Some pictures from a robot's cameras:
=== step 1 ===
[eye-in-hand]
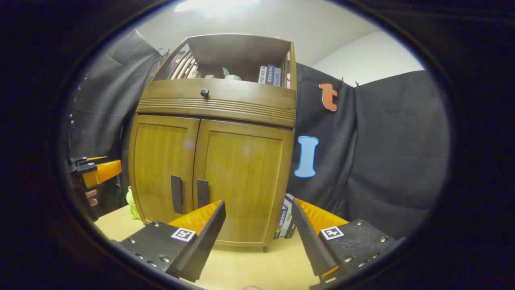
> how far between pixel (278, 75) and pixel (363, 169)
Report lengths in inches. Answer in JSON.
{"answer_in": 42.8}
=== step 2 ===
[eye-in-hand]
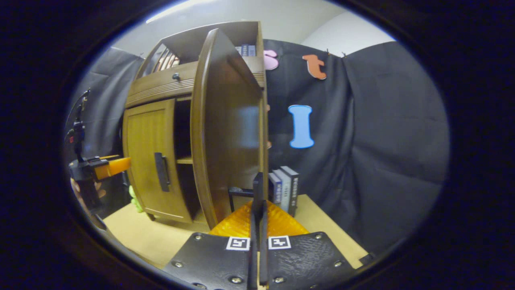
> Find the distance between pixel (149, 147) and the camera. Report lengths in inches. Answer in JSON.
{"answer_in": 14.3}
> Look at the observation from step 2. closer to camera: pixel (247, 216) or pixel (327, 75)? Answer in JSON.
{"answer": "pixel (247, 216)"}
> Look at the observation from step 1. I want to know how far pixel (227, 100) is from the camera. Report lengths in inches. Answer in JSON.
{"answer_in": 14.2}
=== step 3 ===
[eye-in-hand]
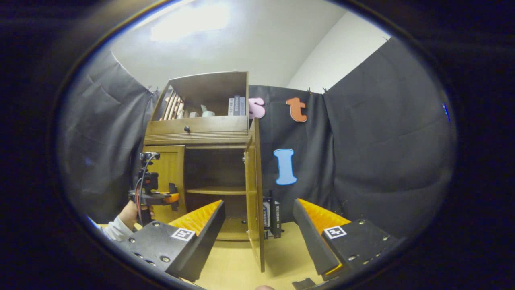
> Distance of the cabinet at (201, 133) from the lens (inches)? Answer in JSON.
{"answer_in": 22.3}
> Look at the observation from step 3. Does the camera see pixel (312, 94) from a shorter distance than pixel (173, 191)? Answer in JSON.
{"answer": false}
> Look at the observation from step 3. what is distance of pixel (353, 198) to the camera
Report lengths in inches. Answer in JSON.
{"answer_in": 32.4}
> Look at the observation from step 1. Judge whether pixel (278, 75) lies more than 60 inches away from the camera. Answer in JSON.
{"answer": false}
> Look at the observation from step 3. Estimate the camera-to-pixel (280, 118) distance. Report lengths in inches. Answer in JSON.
{"answer_in": 49.6}
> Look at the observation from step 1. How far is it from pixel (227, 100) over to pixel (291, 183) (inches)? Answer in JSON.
{"answer_in": 33.6}
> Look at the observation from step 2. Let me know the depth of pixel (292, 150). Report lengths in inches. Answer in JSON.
{"answer_in": 35.2}
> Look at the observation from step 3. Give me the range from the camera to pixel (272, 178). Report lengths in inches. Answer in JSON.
{"answer_in": 44.2}
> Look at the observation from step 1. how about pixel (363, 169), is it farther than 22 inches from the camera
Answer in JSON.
{"answer": true}
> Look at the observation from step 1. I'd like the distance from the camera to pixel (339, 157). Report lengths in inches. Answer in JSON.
{"answer_in": 37.6}
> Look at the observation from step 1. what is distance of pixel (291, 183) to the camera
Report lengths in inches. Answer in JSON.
{"answer_in": 38.1}
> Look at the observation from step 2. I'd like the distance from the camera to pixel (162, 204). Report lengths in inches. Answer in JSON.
{"answer_in": 15.7}
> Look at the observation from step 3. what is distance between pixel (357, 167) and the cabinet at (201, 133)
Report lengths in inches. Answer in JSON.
{"answer_in": 47.2}
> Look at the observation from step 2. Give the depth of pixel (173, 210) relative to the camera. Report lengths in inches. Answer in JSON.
{"answer_in": 16.0}
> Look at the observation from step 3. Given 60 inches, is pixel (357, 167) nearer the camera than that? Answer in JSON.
{"answer": true}
